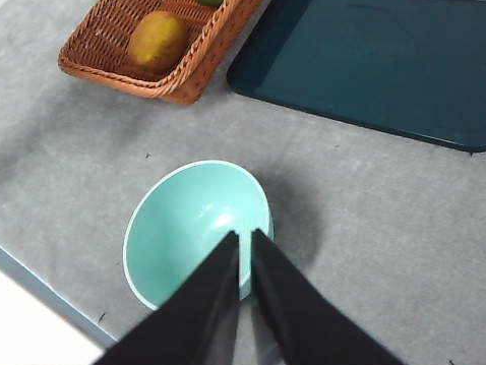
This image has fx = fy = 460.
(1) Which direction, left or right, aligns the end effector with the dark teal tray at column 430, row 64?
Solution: right
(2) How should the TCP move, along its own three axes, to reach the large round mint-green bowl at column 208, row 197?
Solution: left 1.2 in, down 4.8 in, forward 9.6 in
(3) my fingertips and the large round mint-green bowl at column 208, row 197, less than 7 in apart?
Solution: no
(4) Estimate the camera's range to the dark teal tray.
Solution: ~15.8 in
